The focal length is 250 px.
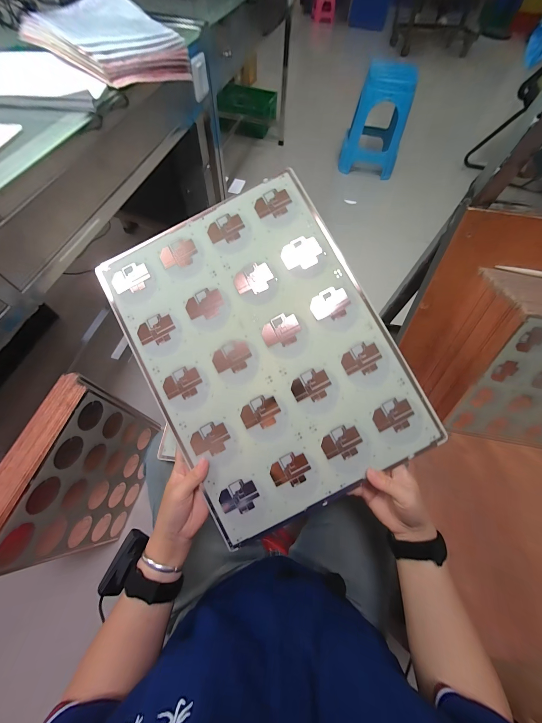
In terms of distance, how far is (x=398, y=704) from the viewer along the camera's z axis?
20.5 cm

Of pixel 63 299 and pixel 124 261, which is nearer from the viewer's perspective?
pixel 124 261

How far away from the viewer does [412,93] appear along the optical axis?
4.385 ft

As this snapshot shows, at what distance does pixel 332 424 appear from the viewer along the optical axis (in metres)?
0.350

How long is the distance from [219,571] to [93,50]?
3.242 ft

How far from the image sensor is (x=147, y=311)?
0.372 metres

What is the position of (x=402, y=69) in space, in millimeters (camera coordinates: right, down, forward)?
(661, -1463, 1279)

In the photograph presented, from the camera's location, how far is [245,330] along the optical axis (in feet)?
1.196

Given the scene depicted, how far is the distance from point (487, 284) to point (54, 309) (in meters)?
1.433

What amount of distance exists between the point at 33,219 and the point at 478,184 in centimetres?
80.1

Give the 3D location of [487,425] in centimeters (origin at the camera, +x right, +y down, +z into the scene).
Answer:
(53.2, 15.8, 62.6)

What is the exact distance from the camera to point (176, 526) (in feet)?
1.087

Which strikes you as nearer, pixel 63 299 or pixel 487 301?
pixel 487 301

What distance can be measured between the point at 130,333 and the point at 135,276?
8.5cm

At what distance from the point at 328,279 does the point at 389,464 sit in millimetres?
269

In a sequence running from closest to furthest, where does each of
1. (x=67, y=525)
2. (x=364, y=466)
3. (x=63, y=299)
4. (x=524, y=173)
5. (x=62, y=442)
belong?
1. (x=364, y=466)
2. (x=62, y=442)
3. (x=67, y=525)
4. (x=63, y=299)
5. (x=524, y=173)

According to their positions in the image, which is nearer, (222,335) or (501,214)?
(222,335)

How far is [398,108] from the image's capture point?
4.590 ft

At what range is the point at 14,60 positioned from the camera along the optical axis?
1.650ft

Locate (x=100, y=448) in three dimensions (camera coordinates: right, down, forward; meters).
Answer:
(-0.404, 0.207, 0.602)

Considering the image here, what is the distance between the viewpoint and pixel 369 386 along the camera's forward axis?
0.352m

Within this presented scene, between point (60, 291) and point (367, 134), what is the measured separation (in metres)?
2.097

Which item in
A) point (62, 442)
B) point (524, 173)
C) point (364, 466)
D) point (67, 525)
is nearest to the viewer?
point (364, 466)
